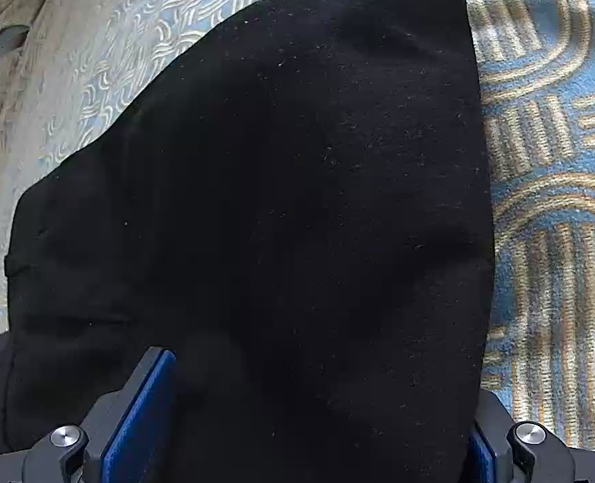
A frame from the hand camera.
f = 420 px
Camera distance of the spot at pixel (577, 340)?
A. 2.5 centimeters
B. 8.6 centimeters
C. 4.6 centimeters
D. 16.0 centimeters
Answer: B. 8.6 centimeters
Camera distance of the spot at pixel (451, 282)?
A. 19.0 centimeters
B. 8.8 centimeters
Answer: B. 8.8 centimeters
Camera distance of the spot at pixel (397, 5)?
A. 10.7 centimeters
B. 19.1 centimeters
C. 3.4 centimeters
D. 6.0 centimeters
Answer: A. 10.7 centimeters
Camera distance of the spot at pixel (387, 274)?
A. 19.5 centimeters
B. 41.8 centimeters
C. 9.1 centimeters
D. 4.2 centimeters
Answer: C. 9.1 centimeters
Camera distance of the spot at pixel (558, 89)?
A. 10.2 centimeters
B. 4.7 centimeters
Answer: A. 10.2 centimeters
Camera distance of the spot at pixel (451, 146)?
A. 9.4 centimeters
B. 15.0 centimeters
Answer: A. 9.4 centimeters
